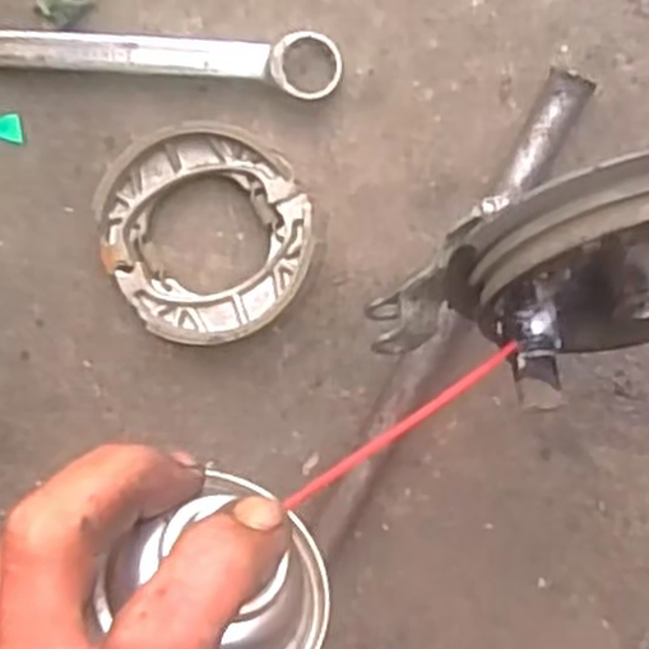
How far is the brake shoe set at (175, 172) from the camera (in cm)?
45.2
